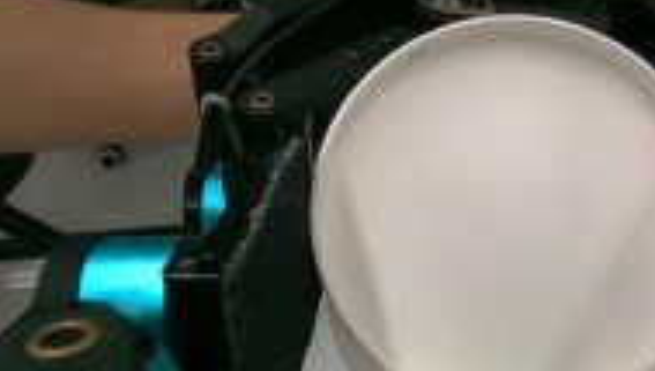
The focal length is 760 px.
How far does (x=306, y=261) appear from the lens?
0.100 meters

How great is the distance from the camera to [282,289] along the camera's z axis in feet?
0.295

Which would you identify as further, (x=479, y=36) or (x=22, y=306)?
(x=22, y=306)

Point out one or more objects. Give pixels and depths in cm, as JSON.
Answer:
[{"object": "cup", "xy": [518, 220], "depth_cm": 9.8}]

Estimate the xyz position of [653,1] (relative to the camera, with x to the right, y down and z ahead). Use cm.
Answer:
(8.3, -4.7, 18.5)

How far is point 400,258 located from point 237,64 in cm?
9.2

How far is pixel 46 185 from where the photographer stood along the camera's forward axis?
7.180ft

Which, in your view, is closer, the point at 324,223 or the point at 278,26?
the point at 324,223

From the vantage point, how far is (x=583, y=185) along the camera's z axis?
97 mm

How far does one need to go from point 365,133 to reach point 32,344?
4.8 cm

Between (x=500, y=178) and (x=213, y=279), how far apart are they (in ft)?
0.140

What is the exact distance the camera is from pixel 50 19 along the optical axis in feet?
1.153

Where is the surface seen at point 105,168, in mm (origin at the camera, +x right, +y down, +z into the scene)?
(-600, -43, 2220)

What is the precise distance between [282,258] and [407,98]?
2.8 centimetres

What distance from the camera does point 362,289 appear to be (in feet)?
0.321

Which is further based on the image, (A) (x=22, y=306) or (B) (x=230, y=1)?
(B) (x=230, y=1)

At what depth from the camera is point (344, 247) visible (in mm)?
99

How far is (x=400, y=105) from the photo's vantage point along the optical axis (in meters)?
0.101
